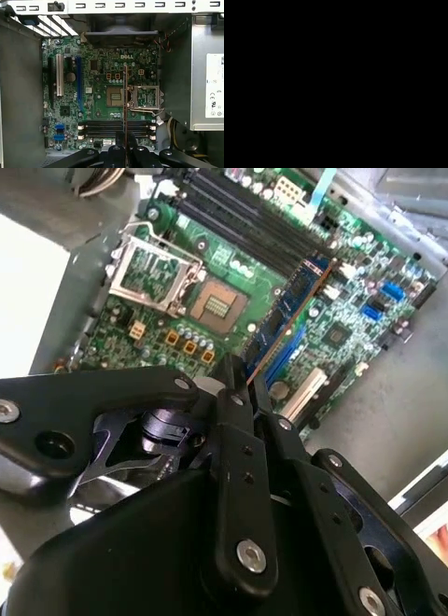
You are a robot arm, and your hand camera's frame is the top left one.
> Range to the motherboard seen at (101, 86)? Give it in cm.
Approximately 34.2 centimetres
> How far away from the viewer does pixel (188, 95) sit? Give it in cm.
Approximately 20.1 centimetres
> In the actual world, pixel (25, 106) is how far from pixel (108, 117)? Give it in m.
Approximately 0.161 metres
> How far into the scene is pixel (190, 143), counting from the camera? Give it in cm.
Approximately 34.7 centimetres
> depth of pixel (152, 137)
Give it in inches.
Approximately 12.7 inches
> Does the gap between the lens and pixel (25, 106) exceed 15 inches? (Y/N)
N
